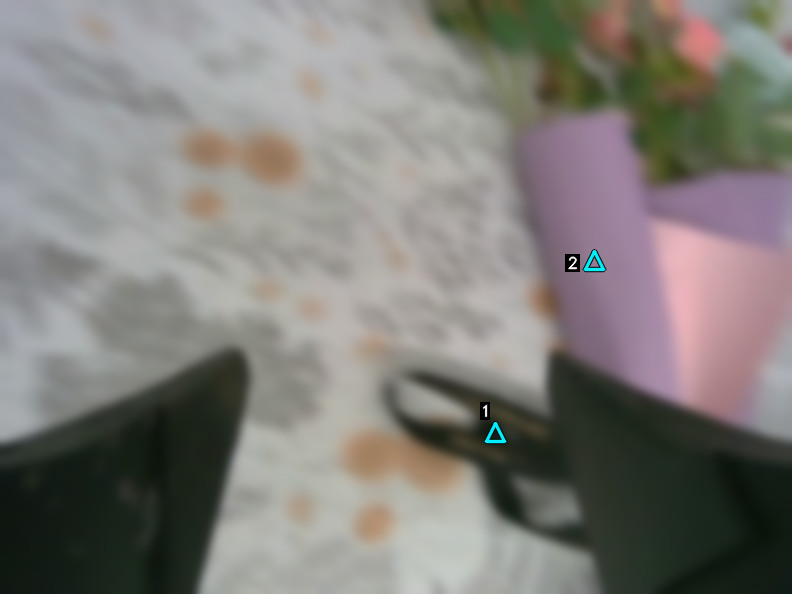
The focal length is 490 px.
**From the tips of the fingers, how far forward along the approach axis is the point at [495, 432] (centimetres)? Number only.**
5.1

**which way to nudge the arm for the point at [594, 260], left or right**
right

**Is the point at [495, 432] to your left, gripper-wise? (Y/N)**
N

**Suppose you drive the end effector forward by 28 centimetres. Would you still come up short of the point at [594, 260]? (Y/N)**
N

